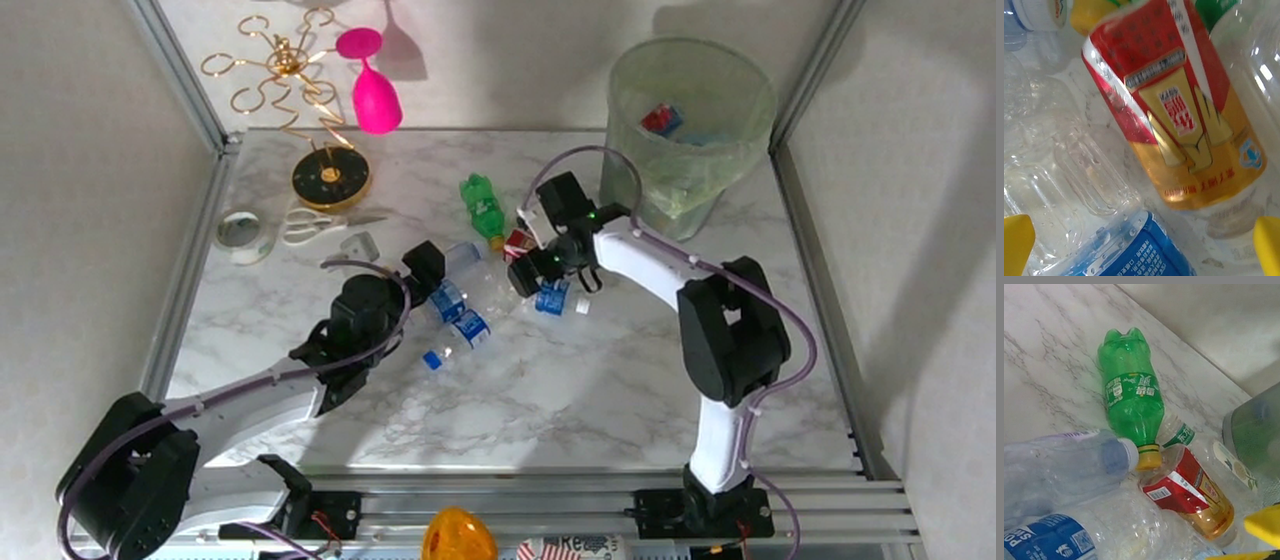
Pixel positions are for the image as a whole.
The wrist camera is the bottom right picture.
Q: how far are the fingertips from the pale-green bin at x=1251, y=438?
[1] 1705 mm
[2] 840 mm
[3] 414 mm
[3]
